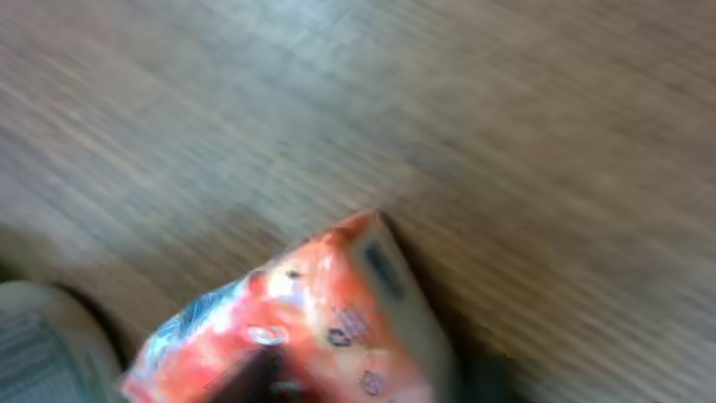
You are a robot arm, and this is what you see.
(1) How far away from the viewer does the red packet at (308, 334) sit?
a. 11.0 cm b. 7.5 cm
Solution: b
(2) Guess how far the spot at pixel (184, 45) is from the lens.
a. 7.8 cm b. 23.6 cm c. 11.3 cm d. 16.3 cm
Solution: c
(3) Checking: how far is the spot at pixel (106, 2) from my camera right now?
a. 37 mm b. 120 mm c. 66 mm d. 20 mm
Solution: b
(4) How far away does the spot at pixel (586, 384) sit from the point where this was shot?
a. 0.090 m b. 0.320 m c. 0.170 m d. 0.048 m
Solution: a
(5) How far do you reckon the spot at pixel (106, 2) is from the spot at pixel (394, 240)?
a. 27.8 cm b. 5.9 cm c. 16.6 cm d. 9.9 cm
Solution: d
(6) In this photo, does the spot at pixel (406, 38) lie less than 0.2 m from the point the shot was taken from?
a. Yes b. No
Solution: a
